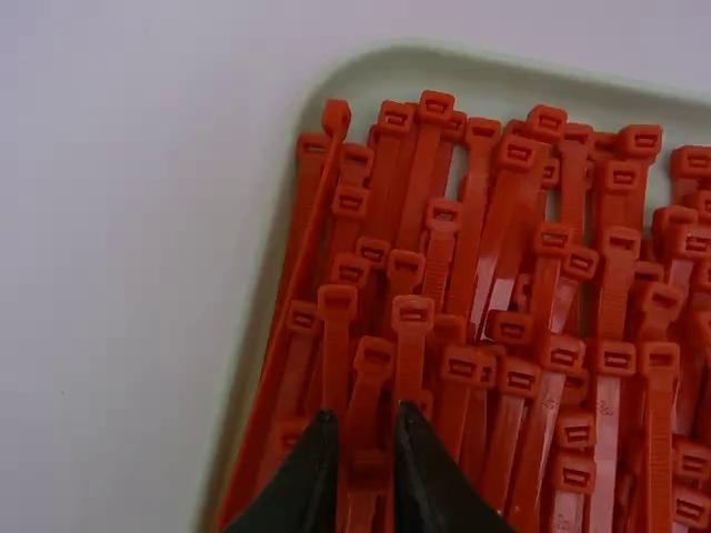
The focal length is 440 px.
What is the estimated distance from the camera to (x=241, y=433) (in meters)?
0.11

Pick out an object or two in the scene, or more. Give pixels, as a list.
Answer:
- single red tie (359, 489)
- ties (500, 278)

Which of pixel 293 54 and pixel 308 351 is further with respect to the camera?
pixel 293 54

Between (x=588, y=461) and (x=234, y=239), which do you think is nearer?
(x=588, y=461)

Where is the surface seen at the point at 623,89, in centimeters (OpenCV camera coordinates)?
(7.3, -5.1, 12.1)

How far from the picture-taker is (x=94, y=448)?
0.12 metres

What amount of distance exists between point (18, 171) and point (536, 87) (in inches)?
6.02

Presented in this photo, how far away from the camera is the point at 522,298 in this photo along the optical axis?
0.373 feet

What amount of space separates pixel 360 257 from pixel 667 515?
0.310ft

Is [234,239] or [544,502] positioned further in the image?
[234,239]

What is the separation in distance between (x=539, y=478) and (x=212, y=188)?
11.4 cm

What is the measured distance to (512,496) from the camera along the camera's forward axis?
102 mm

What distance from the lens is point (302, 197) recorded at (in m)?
0.12

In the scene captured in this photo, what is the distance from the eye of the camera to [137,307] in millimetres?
121

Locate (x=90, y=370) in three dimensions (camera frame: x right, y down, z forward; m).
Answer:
(-0.076, 0.028, 0.119)

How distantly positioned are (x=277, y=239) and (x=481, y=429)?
0.07m

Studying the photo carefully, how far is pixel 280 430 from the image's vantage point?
107mm

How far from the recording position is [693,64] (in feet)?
0.42
